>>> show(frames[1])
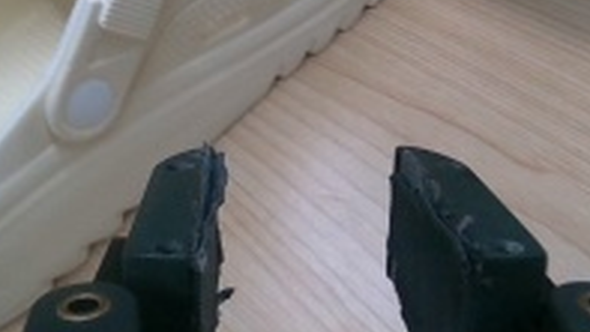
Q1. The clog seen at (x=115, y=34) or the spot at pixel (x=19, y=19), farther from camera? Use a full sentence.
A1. Of the clog seen at (x=115, y=34) and the spot at pixel (x=19, y=19), the more distant from the viewpoint is the spot at pixel (x=19, y=19).

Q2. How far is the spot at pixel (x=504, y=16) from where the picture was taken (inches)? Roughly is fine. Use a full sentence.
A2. In camera coordinates, the spot at pixel (x=504, y=16) has a depth of 10 inches.

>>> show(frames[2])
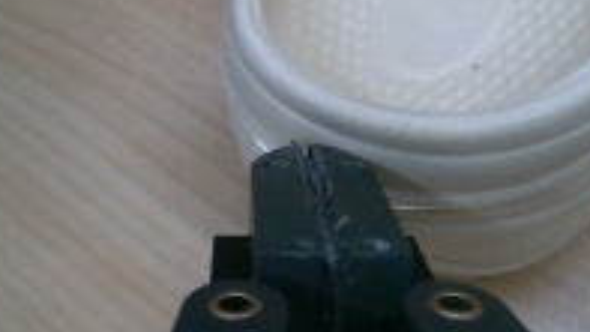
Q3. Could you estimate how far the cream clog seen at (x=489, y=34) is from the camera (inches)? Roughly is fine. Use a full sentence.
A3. The depth of the cream clog seen at (x=489, y=34) is 5 inches.

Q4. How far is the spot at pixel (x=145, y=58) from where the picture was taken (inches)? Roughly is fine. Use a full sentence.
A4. From the viewpoint of this photo, the spot at pixel (x=145, y=58) is 8 inches away.

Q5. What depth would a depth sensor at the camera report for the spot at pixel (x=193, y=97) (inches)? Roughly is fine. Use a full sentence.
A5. In camera coordinates, the spot at pixel (x=193, y=97) has a depth of 7 inches.

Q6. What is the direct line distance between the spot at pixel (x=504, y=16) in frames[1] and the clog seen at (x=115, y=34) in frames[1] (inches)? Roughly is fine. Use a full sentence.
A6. From the spot at pixel (x=504, y=16) in frames[1] to the clog seen at (x=115, y=34) in frames[1] it is 6 inches.

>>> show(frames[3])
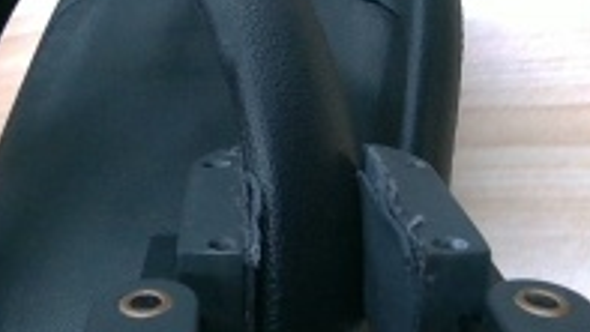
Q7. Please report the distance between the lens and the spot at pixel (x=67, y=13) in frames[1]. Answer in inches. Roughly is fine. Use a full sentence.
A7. The depth at the spot at pixel (x=67, y=13) in frames[1] is 9 inches.

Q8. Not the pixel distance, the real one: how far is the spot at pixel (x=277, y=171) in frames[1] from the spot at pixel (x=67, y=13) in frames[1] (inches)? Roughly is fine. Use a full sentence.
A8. Taking depth into account, the spot at pixel (x=277, y=171) in frames[1] and the spot at pixel (x=67, y=13) in frames[1] are 4 inches apart.

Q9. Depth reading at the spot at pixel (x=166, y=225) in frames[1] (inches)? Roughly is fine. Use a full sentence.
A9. The depth at the spot at pixel (x=166, y=225) in frames[1] is 3 inches.

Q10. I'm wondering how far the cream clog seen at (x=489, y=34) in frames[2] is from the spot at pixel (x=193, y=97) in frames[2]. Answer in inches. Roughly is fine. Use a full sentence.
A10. As the crow flies, the spot at pixel (x=193, y=97) in frames[2] to the cream clog seen at (x=489, y=34) in frames[2] is 4 inches.

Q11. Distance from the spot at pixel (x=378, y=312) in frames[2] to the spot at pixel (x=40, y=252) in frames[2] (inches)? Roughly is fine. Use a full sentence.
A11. In the real scene, the spot at pixel (x=40, y=252) in frames[2] and the spot at pixel (x=378, y=312) in frames[2] are separated by 5 inches, point to point.

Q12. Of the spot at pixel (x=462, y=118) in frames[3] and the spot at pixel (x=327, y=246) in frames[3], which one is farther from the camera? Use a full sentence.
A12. Of the pair the spot at pixel (x=327, y=246) in frames[3] and the spot at pixel (x=462, y=118) in frames[3], the one farther out is the spot at pixel (x=462, y=118) in frames[3].

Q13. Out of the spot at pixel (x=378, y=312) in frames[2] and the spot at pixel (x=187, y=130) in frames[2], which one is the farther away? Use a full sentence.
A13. Given the spot at pixel (x=378, y=312) in frames[2] and the spot at pixel (x=187, y=130) in frames[2], the farther one from the lens is the spot at pixel (x=187, y=130) in frames[2].

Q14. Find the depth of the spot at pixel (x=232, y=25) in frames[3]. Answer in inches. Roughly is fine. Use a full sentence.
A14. Seen from the camera, the spot at pixel (x=232, y=25) in frames[3] lies at a depth of 4 inches.

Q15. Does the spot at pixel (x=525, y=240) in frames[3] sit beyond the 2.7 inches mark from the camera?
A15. Yes

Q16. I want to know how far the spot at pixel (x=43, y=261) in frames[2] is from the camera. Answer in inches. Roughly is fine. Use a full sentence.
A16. In camera coordinates, the spot at pixel (x=43, y=261) in frames[2] has a depth of 7 inches.

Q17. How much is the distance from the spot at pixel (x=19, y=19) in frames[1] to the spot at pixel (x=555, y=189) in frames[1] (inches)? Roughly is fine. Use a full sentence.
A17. As the crow flies, the spot at pixel (x=19, y=19) in frames[1] to the spot at pixel (x=555, y=189) in frames[1] is 7 inches.

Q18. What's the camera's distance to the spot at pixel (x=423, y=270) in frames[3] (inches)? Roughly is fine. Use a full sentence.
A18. The spot at pixel (x=423, y=270) in frames[3] lies at roughly 3 inches from the camera.

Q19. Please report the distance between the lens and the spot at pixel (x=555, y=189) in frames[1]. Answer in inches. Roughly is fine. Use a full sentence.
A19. The spot at pixel (x=555, y=189) in frames[1] has a depth from the camera of 8 inches.

